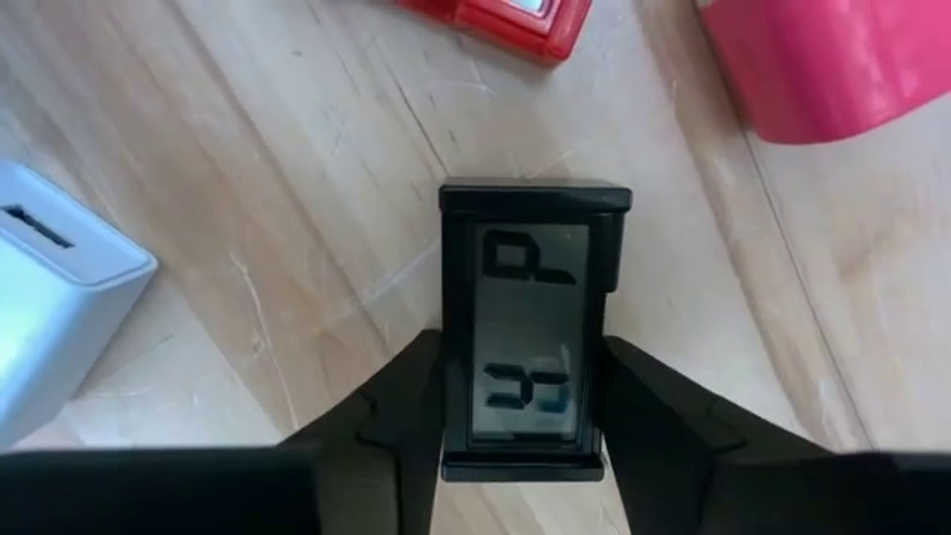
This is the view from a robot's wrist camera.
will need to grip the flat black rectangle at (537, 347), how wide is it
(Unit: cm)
About 2.9 centimetres.
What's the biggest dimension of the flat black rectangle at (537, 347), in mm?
57 millimetres.
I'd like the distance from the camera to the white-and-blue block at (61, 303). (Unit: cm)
Roughly 8.2 centimetres.
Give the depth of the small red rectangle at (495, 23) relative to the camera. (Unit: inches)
The small red rectangle at (495, 23) sits about 3.1 inches away.
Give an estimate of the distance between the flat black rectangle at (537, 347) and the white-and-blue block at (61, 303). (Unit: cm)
Around 8.3 centimetres, point to point.
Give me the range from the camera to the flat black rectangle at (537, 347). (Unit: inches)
The camera is 3.5 inches from the flat black rectangle at (537, 347).
